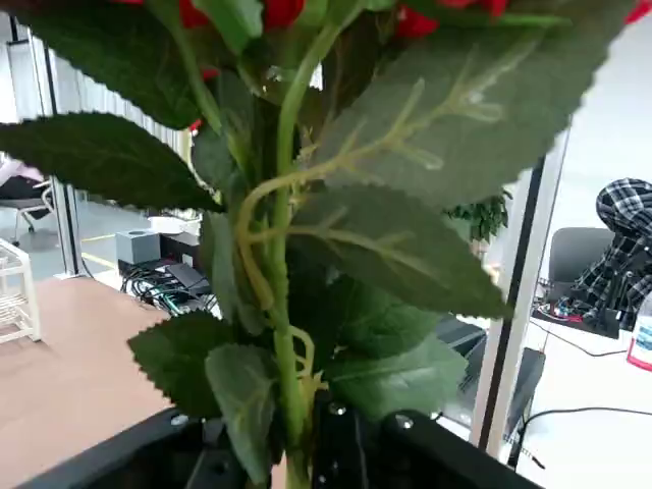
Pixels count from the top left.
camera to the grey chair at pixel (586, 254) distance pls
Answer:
1677 millimeters
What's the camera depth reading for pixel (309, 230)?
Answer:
83 millimeters
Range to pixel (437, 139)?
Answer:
70 millimeters
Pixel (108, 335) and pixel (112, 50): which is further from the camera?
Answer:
pixel (108, 335)
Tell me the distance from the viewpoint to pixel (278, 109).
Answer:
84 millimeters
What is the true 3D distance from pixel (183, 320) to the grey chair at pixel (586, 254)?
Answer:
1950 millimeters
